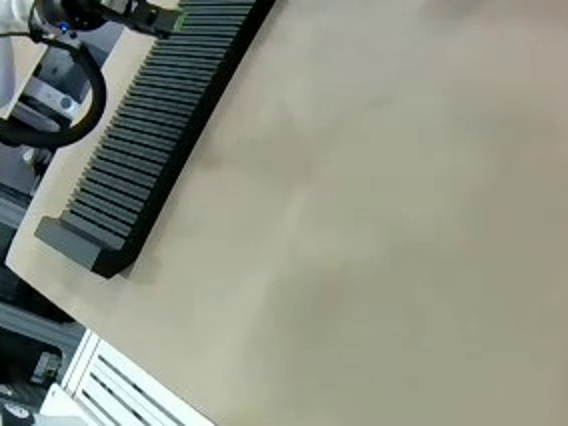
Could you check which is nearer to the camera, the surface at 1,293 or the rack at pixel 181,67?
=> The rack at pixel 181,67
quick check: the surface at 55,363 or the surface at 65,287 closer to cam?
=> The surface at 65,287
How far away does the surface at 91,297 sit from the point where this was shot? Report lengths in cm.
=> 85.2 cm
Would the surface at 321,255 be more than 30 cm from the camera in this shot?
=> Yes
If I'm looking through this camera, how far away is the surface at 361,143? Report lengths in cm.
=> 67.2 cm
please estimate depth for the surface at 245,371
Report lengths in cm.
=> 64.4 cm
